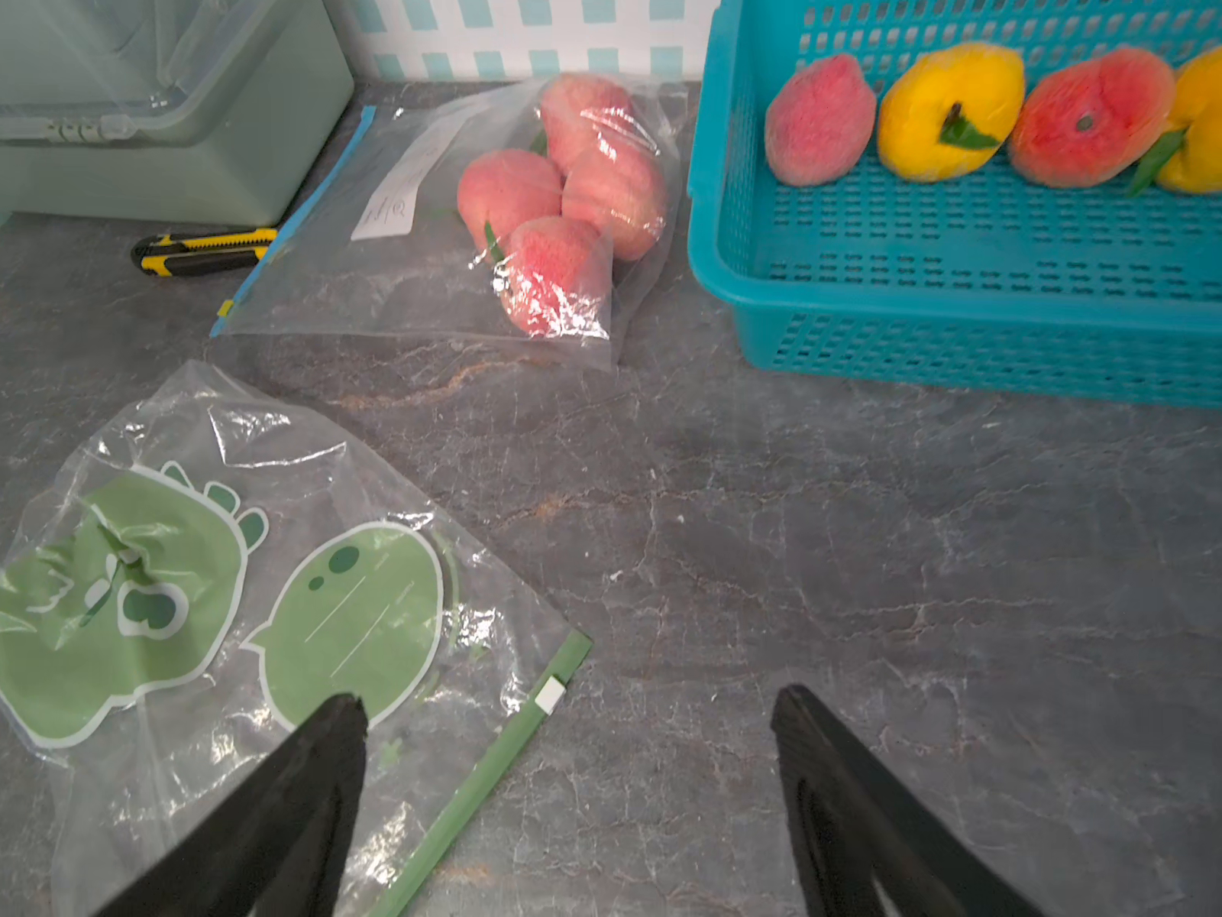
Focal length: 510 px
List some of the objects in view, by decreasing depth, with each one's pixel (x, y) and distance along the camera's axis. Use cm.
1. yellow utility knife: [165, 255], 45.0 cm
2. pink plush peach: [576, 110], 35.1 cm
3. pink plush peach: [505, 189], 34.4 cm
4. pink plush peach: [618, 188], 32.4 cm
5. pink plush peach: [821, 123], 32.3 cm
6. yellow plush bell pepper: [947, 115], 31.1 cm
7. pink plush peach: [557, 272], 30.2 cm
8. pink plush peach: [1083, 124], 29.5 cm

